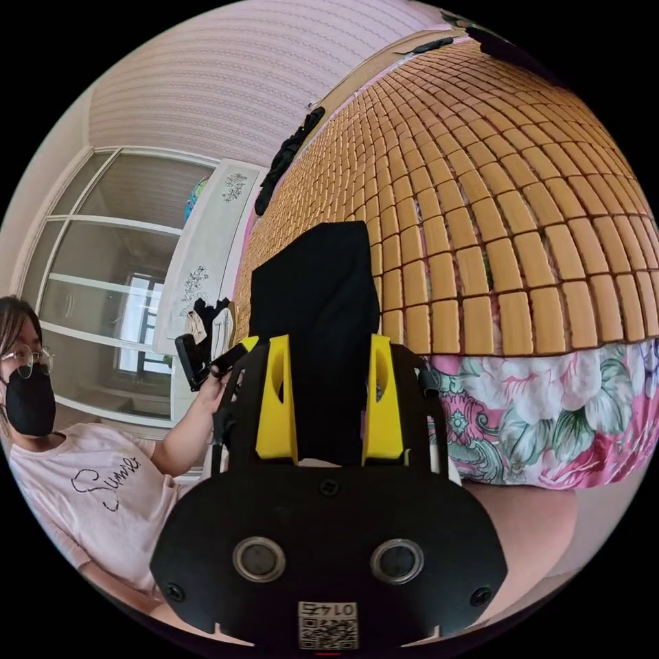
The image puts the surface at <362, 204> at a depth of 21cm.
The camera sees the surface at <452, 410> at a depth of 10cm.
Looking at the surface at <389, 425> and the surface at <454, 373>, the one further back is the surface at <454, 373>.
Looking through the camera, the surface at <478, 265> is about 10cm away.
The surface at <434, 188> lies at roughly 12cm from the camera.
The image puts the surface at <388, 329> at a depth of 15cm.
